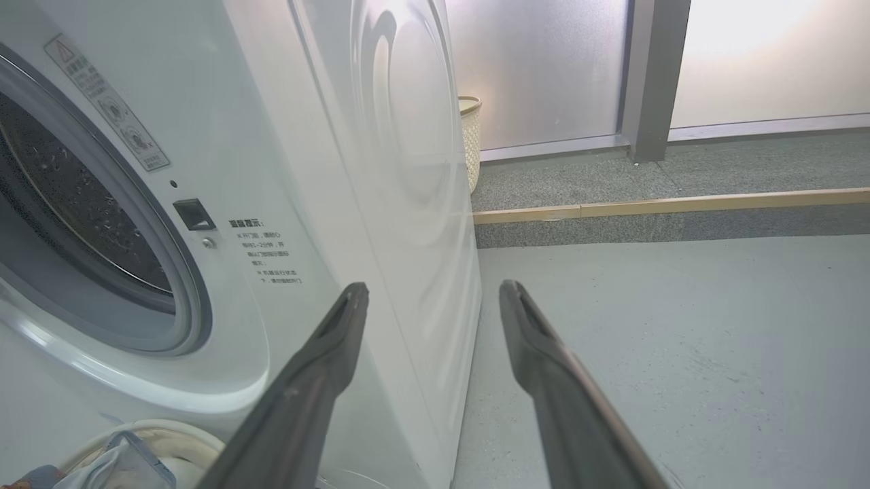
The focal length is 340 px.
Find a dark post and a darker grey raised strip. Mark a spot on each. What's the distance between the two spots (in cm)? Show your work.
Dark post: pixel (646, 75), depth: about 85.7 cm
Darker grey raised strip: pixel (679, 164), depth: about 93.4 cm
Offset across the image: about 25.7 cm
Depth offset = 93.4 - 85.7 = 7.7 cm
Straight-line distance = sqrt(offset across the image^2 + depth offset^2) = sqrt(25.7^2 + 7.7^2) = 26.8 cm
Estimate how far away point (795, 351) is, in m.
0.551
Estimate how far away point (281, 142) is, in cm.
16.4
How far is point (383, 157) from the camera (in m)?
0.272
